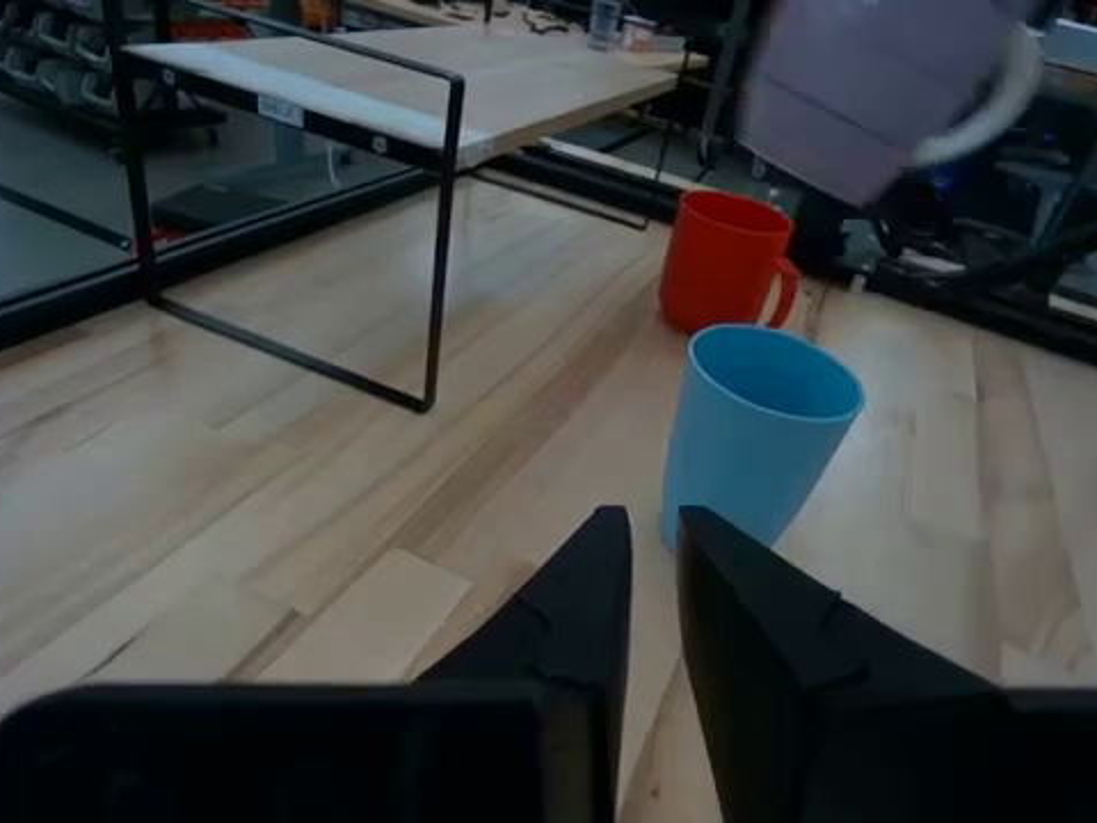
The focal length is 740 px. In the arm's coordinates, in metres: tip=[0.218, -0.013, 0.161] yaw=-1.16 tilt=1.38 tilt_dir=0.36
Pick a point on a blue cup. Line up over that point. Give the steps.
Blue cup: at (748, 424)
Spot straight below the gripper: below the picture
Gap right in the picture ≈ 0.068 m
Gap up in the picture ≈ 0.164 m
Picture right, in the arm's axes = (cos(yaw), sin(yaw)) = (cos(-1.16), sin(-1.16)) = (0.399, -0.917)
Picture up, in the arm's axes = (-sin(yaw), cos(yaw)) = (0.917, 0.399)
Move = gap right × picture right + gap up × picture up = 0.068 × (0.399, -0.917) + 0.164 × (0.917, 0.399) = (0.178, 0.003) m
Target = tip + move = (0.218, -0.013) + (0.178, 0.003) = (0.396, -0.010) m
Distance to move = √(0.178² + 0.003²) = 0.178 m
Already lined up (within 0.02 m)? 0.178 ≥ 0.02, so no
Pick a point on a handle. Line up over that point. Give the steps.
Handle: at (787, 273)
Spot straight below the gripper: below the picture
Gap right in the picture ≈ 0.142 m
Gap up in the picture ≈ 0.395 m
Picture right, in the arm's axes = (cos(yaw), sin(yaw)) = (cos(-1.16), sin(-1.16)) = (0.399, -0.917)
Picture up, in the arm's axes = (-sin(yaw), cos(yaw)) = (0.917, 0.399)
Move = gap right × picture right + gap up × picture up = 0.142 × (0.399, -0.917) + 0.395 × (0.917, 0.399) = (0.419, 0.027) m
Target = tip + move = (0.218, -0.013) + (0.419, 0.027) = (0.637, 0.014) m
Distance to move = √(0.419² + 0.027²) = 0.420 m
Already lined up (within 0.02 m)? 0.420 ≥ 0.02, so no
